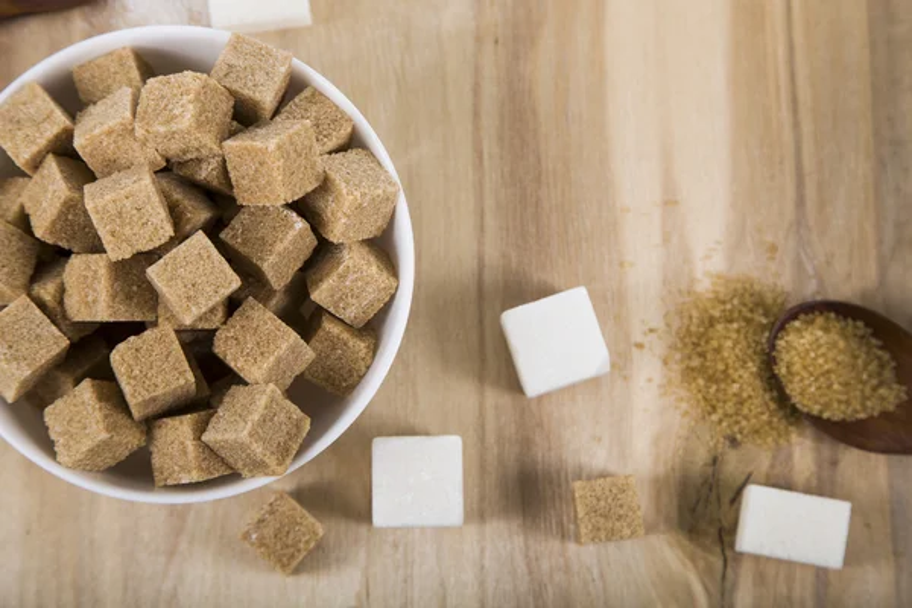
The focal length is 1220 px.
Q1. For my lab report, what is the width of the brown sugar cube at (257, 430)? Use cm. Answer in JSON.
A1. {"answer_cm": 1.5}

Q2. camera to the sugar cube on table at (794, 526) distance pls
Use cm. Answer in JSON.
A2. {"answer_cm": 22.9}

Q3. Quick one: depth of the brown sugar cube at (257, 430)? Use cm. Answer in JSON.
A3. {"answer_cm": 19.4}

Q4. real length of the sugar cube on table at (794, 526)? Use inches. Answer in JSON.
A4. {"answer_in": 0.8}

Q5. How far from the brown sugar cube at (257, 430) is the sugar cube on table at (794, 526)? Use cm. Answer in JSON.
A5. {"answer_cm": 10.4}

